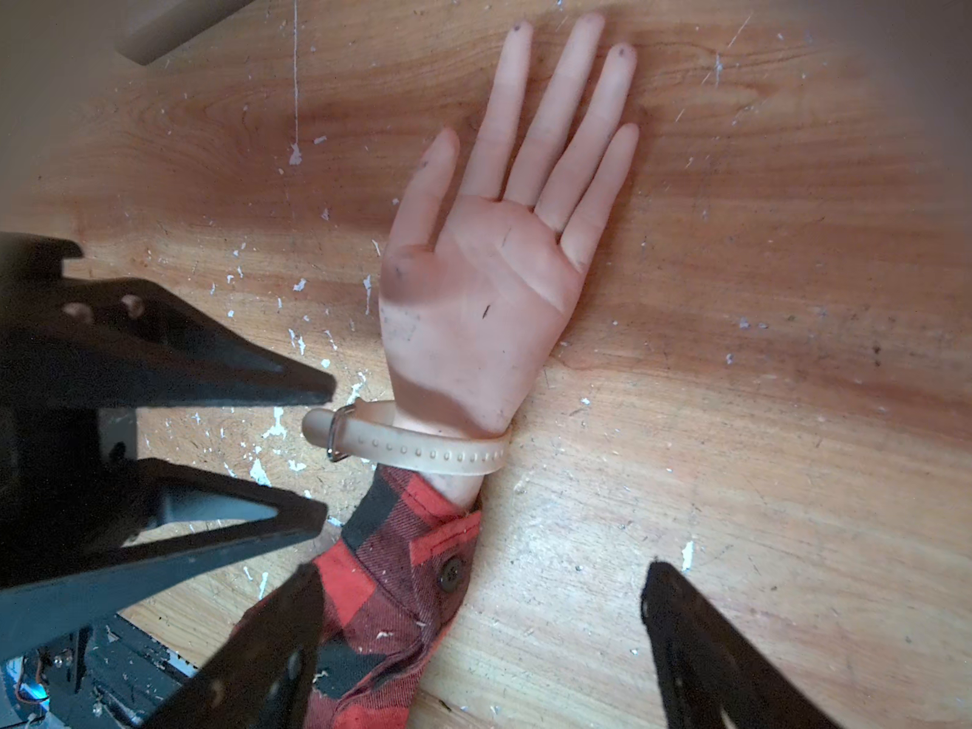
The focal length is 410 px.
> how far forward along the gripper's pointing direction is the red-and-black plaid sleeve at pixel <400, 568> relative to the finger tips
about 53 millimetres
> The watch at pixel <418, 451> is on the left or the right of the end effector?
left
> hand lined up w/ the red-and-black plaid sleeve at pixel <400, 568> to within 40 millimetres?
no
> Along the line the hand is pointing, how far ahead of the fingertips does the watch at pixel <418, 451> lie?
about 68 millimetres
